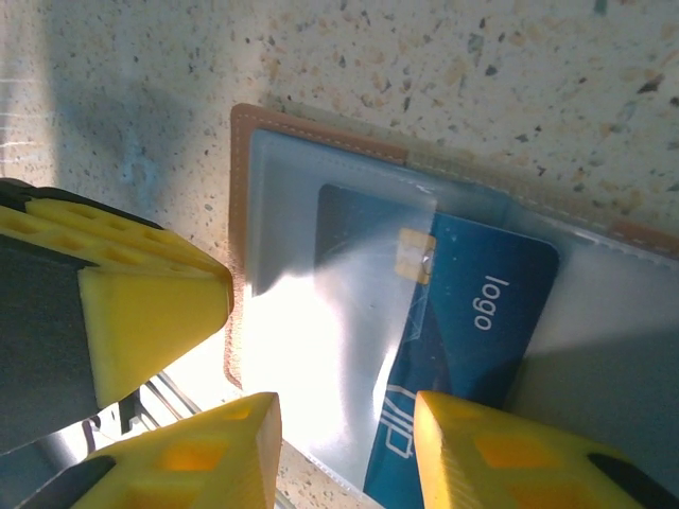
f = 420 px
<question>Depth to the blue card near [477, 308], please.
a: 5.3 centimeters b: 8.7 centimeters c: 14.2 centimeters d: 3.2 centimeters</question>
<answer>b</answer>
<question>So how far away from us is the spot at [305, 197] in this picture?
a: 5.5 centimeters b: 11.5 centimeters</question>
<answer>b</answer>
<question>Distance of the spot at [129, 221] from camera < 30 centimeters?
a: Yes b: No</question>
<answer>a</answer>
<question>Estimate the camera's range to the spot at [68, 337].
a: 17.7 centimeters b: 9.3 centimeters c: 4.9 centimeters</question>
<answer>b</answer>
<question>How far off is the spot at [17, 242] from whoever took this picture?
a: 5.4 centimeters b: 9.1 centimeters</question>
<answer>b</answer>
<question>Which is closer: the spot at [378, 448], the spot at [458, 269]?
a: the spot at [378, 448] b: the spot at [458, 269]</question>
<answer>b</answer>
